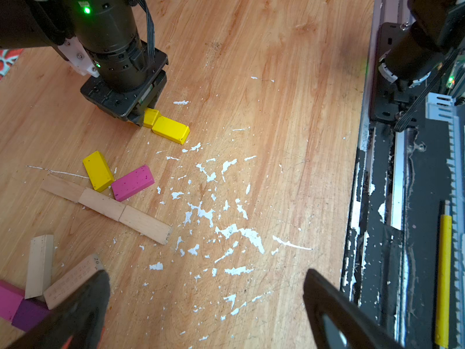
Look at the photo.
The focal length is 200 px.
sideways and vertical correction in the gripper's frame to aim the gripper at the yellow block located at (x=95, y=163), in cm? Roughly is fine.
The sideways and vertical offset from the gripper's axis to the yellow block located at (x=95, y=163) is 18 cm left and 5 cm down.
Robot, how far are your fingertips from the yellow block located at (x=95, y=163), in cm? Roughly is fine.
approx 29 cm
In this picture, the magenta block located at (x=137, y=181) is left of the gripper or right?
Should be left.
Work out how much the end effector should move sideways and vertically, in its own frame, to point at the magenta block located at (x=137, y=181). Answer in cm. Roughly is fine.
Aligning the claw with the magenta block located at (x=137, y=181) in the end effector's frame takes 11 cm left and 6 cm down.
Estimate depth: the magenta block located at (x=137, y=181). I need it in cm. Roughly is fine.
The magenta block located at (x=137, y=181) sits about 30 cm away.
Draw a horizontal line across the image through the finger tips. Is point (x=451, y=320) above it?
No.
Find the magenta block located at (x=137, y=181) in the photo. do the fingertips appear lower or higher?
In the photo, the fingertips appear lower than the magenta block located at (x=137, y=181).
